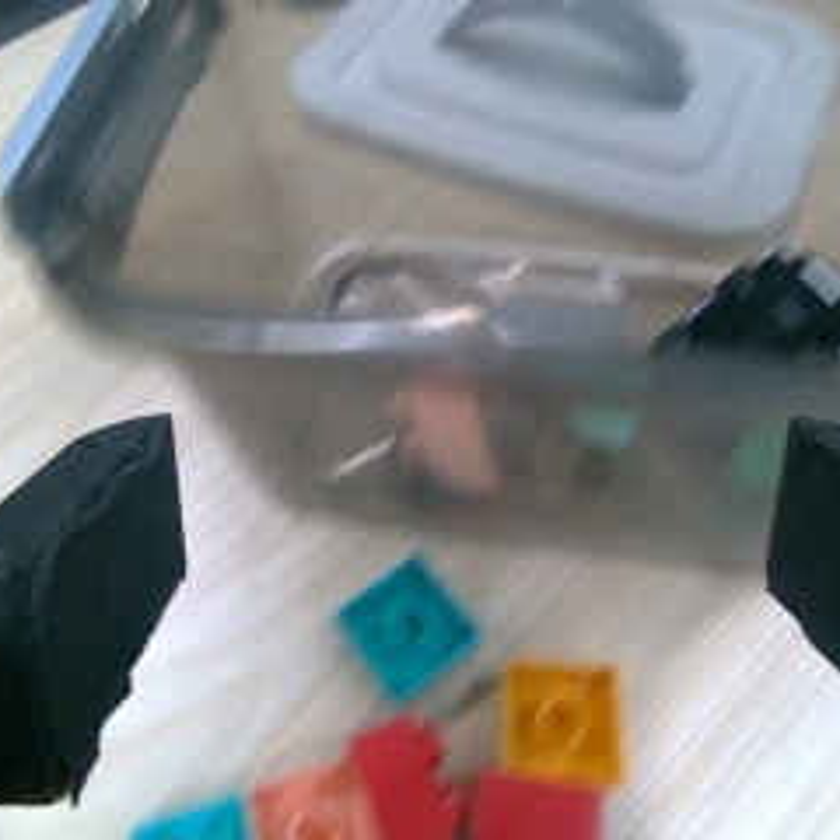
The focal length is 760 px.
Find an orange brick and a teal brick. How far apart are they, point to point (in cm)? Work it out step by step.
Orange brick: at (561, 722), depth ≈ 21.0 cm
Teal brick: at (407, 624), depth ≈ 22.7 cm
Difference across the image ≈ 4.8 cm
Depth difference = 22.7 - 21.0 = 1.7 cm
Distance = √(difference across the image² + depth difference²) = √(4.8² + 1.7²) = 5.1 cm
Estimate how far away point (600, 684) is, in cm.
21.4
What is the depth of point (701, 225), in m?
0.312
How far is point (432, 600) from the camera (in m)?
0.229
